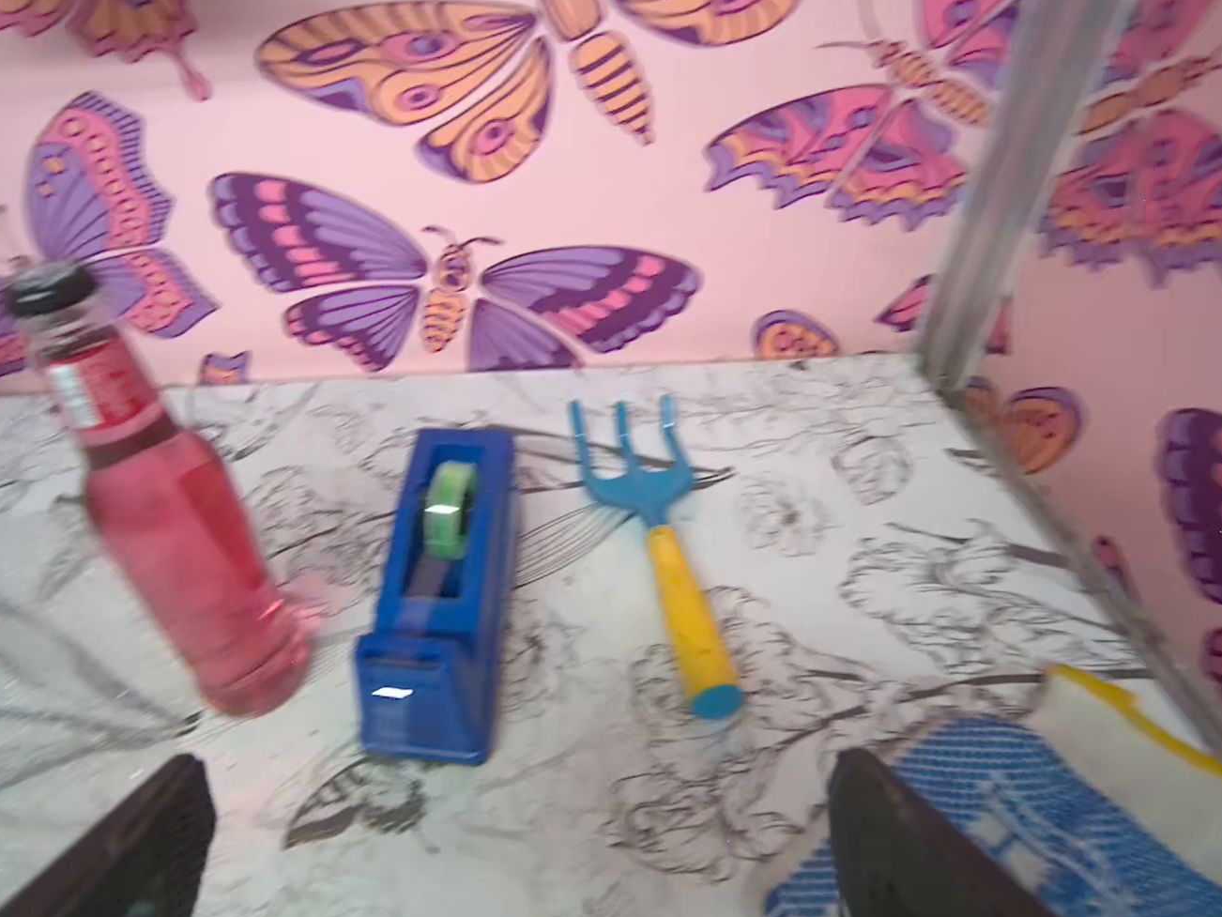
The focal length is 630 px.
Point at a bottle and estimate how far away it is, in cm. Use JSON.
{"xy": [164, 505], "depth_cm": 23.9}
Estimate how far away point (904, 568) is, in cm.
34.8
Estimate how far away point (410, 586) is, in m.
0.308
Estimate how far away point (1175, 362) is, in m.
0.334
